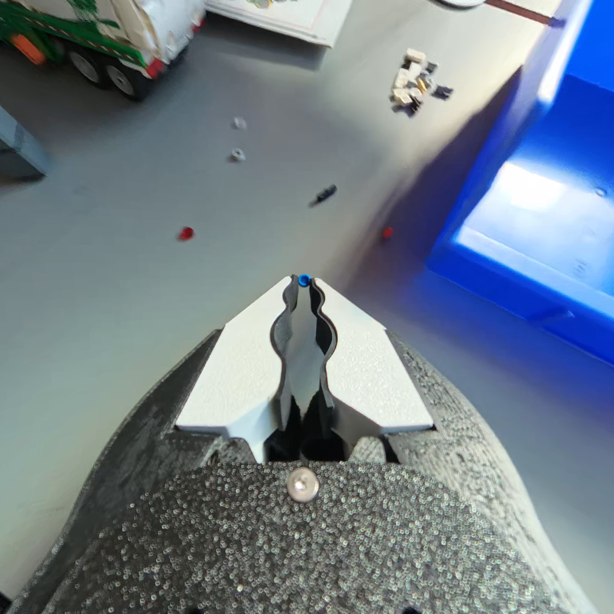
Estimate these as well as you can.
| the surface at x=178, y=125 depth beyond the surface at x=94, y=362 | 2 in |
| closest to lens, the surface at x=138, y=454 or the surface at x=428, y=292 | the surface at x=138, y=454 |
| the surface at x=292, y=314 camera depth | 6 in |
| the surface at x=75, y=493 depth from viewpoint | 5 in |
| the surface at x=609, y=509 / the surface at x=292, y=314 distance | 8 in |
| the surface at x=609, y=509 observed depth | 5 in |
